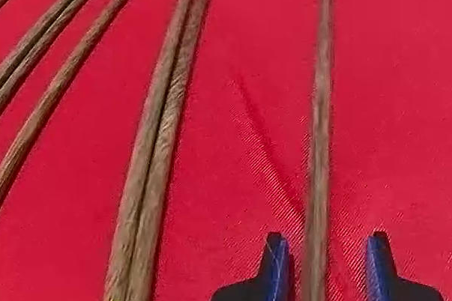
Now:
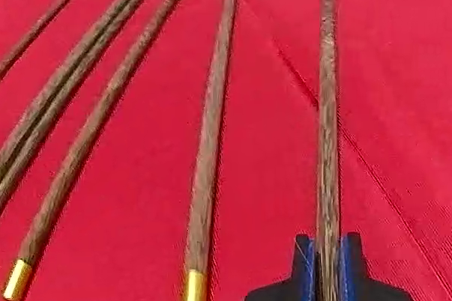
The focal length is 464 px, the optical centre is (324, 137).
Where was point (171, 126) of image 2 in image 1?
[109, 135]
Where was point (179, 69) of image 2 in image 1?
[125, 68]
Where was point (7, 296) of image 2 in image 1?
out of view
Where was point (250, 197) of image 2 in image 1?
[181, 224]
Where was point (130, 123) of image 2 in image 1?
[69, 127]
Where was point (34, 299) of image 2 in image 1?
out of view
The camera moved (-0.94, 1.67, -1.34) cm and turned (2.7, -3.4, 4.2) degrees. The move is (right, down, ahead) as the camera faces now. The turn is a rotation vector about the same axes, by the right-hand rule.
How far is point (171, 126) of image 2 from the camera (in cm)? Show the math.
In image 1: (109, 135)
Lens distortion: too large to triangulate
Depth by eye ≈ 17.9 cm
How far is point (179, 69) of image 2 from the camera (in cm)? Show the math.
In image 1: (125, 68)
Lens distortion: too large to triangulate
Depth by eye ≈ 20.6 cm
